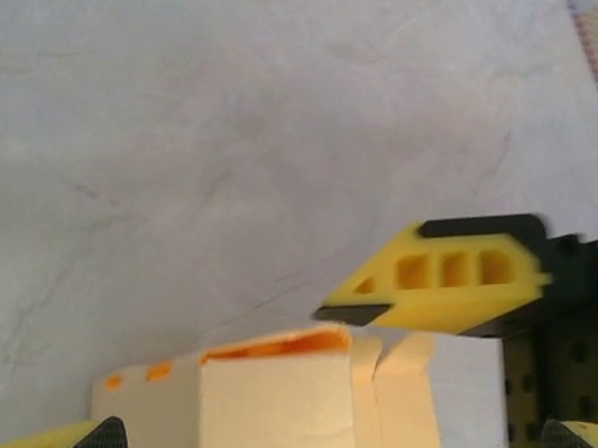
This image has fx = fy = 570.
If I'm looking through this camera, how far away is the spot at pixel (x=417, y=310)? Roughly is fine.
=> Around 6 inches.
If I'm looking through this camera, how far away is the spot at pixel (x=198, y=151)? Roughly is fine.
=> Around 10 inches.
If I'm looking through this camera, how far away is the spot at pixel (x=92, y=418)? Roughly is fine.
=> Around 8 inches.
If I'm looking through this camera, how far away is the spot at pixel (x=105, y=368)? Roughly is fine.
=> Around 8 inches.
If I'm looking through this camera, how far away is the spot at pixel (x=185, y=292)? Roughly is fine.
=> Around 9 inches.
